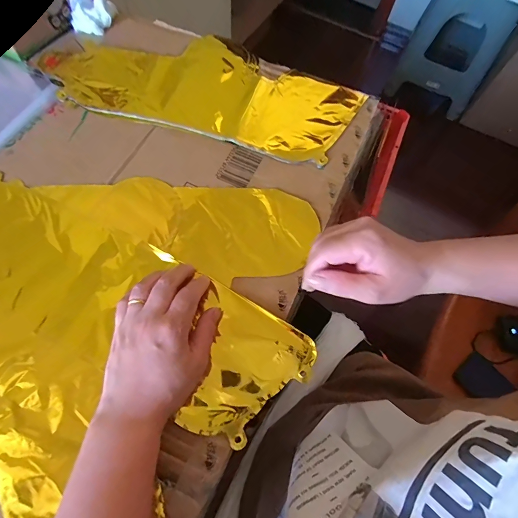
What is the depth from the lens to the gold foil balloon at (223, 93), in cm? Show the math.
Edges: (49, 52), (345, 128)
Real size parallel to the image plane ≈ 41.6 cm
Size in the image = √((345 - 49)² + (128 - 52)²) = 306 px
Focal length ≈ 330 px
Distance from the camera = focal length × real size / size in the image = 330 × 41.6 / 306 = 44.9 cm
